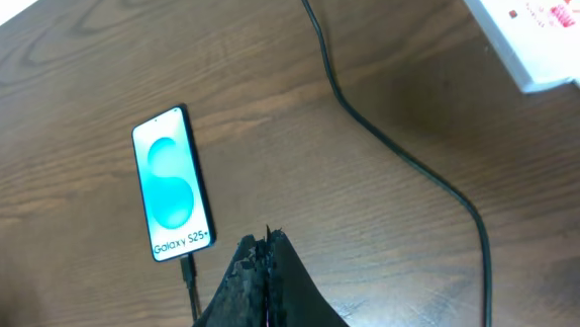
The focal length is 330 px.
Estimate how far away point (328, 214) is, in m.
0.29
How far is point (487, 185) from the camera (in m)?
0.25
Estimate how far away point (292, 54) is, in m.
0.34
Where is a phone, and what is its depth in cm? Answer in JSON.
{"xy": [172, 186], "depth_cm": 35.2}
